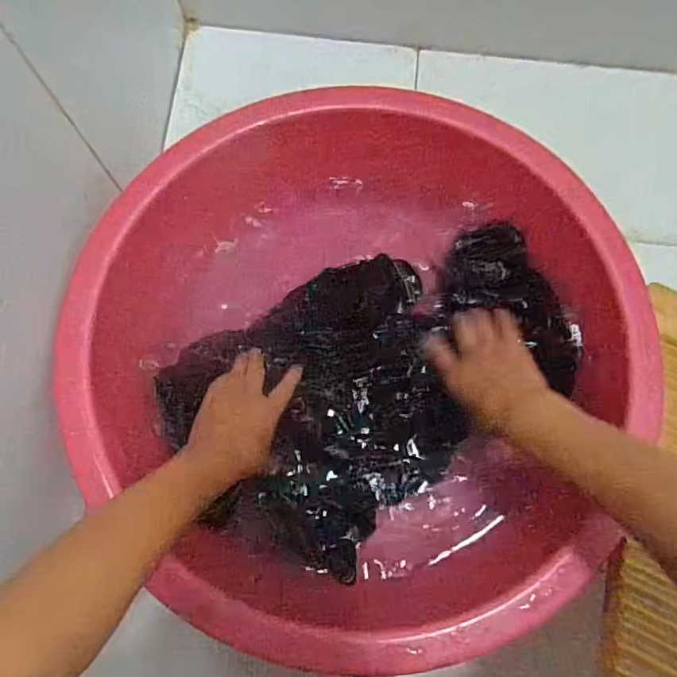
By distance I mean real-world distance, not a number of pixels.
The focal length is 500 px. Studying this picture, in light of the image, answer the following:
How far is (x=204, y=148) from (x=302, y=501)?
368 mm

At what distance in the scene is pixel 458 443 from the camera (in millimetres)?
499

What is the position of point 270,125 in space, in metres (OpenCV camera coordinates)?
(-0.071, -0.223, 0.522)

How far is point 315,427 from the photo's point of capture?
51.6 cm

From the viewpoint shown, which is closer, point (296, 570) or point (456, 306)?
point (296, 570)

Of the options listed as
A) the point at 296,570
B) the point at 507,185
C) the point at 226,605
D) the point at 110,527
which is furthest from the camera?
the point at 507,185

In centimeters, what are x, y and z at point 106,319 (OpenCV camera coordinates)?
(-22.0, -1.8, 47.5)

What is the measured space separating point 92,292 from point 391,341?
0.974ft

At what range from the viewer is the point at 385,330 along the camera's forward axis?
0.542 m

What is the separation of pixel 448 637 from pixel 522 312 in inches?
12.49

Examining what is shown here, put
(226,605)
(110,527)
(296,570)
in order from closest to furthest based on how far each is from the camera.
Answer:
(110,527) → (226,605) → (296,570)

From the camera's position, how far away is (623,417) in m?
0.446

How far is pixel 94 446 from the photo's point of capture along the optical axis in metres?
0.415

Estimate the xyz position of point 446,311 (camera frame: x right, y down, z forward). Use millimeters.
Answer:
(115, -29, 536)

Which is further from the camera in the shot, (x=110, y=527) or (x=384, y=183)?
(x=384, y=183)

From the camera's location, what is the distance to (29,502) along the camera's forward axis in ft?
1.372

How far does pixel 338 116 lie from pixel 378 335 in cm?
23.8

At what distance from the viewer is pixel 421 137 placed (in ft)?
1.765

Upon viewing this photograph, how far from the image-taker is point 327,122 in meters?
0.535

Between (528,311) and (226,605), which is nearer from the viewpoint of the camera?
(226,605)

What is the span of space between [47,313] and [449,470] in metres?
0.397

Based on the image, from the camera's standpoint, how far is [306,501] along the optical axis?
19.49 inches

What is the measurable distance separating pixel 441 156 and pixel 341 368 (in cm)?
25.3
